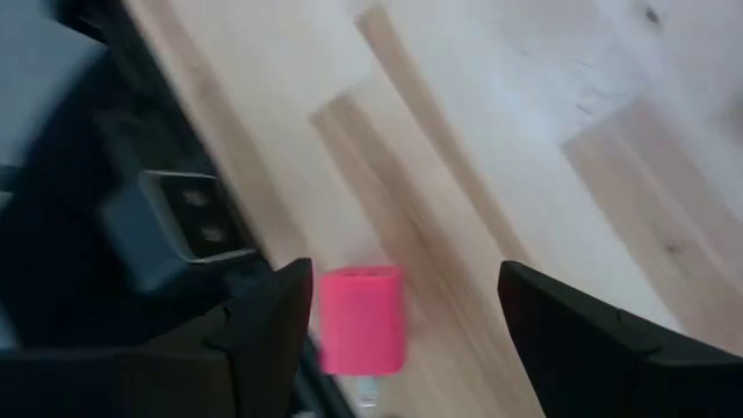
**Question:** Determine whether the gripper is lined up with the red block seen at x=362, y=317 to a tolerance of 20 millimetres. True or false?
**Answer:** False.

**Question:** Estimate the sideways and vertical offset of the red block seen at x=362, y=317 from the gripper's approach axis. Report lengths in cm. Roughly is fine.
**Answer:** Left by 1 centimetre and down by 3 centimetres.

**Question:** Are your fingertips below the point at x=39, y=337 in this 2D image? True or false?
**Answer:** False.

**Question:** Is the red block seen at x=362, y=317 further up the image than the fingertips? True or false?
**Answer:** False.

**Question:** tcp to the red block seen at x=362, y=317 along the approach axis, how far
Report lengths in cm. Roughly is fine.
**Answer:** 2 centimetres.

